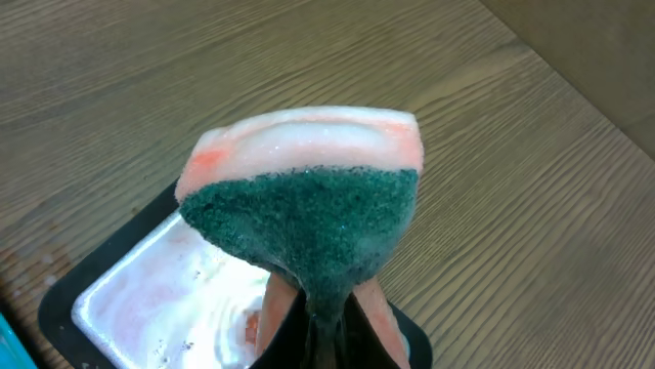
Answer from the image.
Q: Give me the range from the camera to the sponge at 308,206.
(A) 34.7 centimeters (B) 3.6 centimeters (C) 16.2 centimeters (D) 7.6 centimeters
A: (D)
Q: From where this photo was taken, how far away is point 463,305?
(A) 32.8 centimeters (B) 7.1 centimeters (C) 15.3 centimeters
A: (A)
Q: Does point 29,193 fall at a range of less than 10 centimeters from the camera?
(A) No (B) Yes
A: (A)
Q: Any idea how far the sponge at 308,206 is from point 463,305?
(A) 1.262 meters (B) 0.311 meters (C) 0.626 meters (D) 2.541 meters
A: (B)
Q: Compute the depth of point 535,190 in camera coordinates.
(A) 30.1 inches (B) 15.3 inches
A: (B)
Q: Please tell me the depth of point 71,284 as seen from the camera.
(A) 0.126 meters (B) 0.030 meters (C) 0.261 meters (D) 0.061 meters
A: (C)
